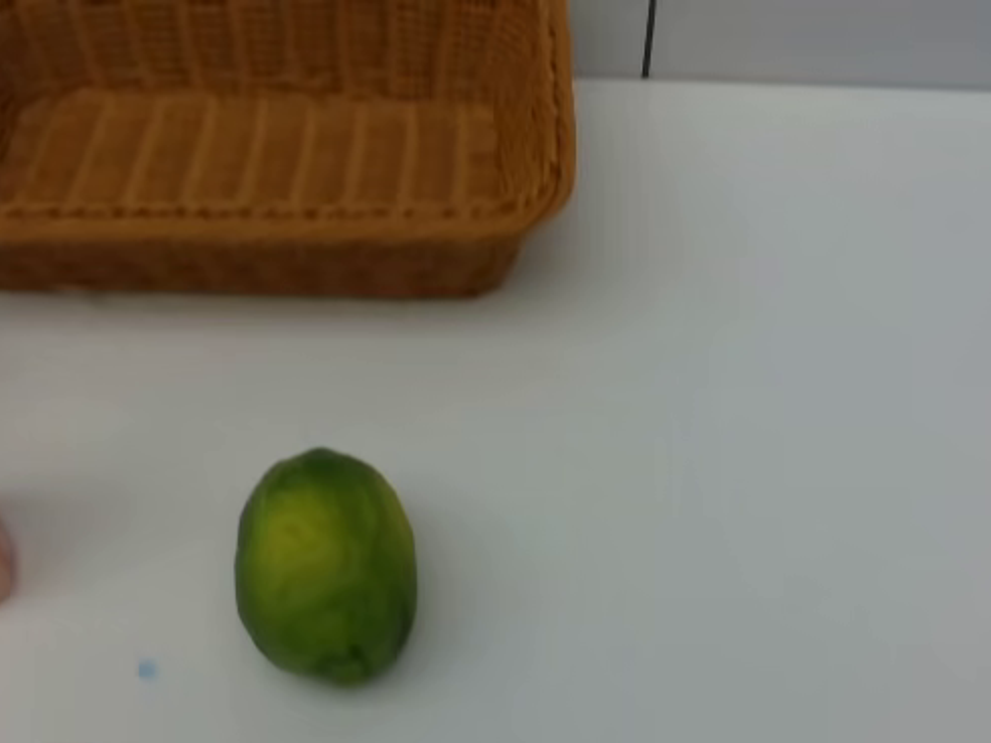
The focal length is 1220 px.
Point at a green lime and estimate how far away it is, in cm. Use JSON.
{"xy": [327, 568], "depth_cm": 37.2}
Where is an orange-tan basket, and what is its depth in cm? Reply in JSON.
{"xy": [152, 145], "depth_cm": 59.8}
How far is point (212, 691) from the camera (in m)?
0.41
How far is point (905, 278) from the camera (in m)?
0.55
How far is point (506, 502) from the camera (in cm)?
46.5
